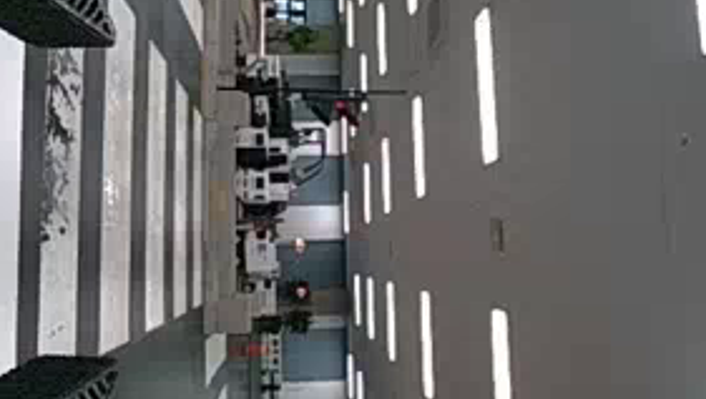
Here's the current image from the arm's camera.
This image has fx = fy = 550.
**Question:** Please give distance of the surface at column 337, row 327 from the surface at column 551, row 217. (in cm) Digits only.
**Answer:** 1072.9

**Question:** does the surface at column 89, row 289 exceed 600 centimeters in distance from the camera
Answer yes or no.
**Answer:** no

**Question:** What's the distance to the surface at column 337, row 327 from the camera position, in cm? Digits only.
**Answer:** 1365.1

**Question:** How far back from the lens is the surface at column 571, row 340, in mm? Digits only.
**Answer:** 3263

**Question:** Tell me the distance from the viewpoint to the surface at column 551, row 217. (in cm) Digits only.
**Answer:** 351.0

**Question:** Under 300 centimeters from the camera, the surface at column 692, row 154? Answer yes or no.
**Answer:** yes

